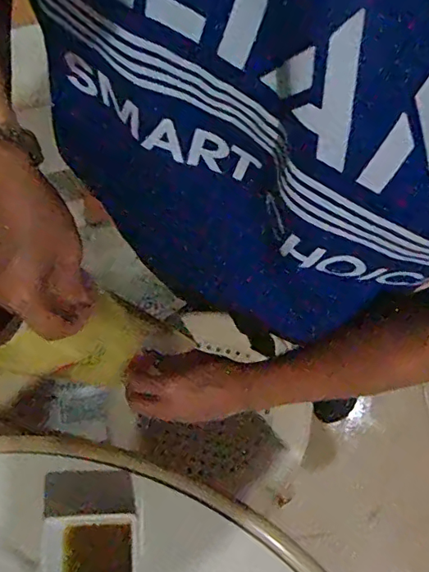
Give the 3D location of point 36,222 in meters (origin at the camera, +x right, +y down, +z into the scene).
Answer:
(-0.107, -0.037, 0.310)

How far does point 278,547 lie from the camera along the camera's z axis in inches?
17.91

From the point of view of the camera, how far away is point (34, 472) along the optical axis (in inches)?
19.15

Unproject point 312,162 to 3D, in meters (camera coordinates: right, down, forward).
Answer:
(0.038, -0.046, 0.192)

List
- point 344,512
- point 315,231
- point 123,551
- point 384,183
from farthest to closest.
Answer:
point 344,512, point 123,551, point 315,231, point 384,183

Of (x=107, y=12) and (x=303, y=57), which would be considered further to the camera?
(x=107, y=12)

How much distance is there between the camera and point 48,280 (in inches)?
12.74

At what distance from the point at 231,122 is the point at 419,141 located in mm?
78

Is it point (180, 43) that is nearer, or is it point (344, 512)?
point (180, 43)

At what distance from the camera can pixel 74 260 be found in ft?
1.085

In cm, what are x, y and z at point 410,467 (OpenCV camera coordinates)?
(50.4, 46.5, 120.1)

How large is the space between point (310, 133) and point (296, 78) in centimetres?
1.9

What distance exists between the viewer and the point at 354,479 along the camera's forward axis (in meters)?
1.232

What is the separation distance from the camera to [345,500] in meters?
1.206

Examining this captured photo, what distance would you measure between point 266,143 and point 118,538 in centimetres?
38.0

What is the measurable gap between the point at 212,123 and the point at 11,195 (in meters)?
0.138

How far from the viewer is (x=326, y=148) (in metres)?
0.186

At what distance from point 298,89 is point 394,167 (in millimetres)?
46

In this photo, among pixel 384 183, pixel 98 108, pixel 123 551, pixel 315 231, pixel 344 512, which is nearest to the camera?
pixel 384 183

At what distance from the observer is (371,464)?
1.241 meters

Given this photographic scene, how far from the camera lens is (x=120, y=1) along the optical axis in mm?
192

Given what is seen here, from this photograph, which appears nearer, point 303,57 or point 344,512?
point 303,57

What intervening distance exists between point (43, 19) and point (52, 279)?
0.149 metres
